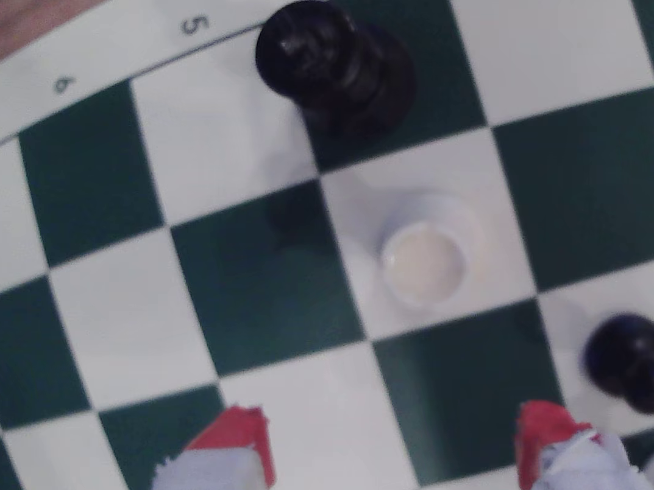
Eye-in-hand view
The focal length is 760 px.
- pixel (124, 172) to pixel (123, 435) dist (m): 0.06
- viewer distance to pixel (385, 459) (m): 0.16
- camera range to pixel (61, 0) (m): 0.17
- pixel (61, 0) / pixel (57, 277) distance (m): 0.07
